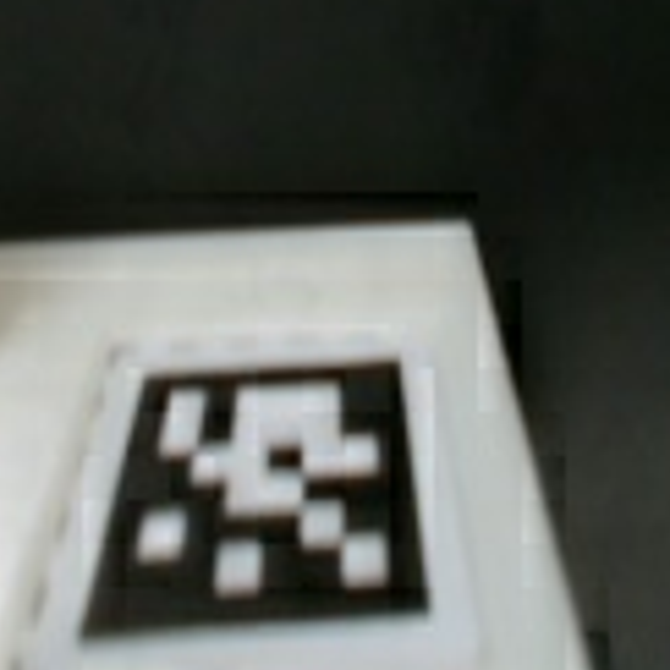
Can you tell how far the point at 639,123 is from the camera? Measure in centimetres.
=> 8.6 centimetres
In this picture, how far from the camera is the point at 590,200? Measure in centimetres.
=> 8.8 centimetres
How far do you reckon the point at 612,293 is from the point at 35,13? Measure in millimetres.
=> 60 millimetres
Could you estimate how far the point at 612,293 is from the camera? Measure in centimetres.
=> 9.0 centimetres
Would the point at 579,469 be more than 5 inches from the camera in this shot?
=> no
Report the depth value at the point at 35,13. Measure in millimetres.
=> 83 millimetres
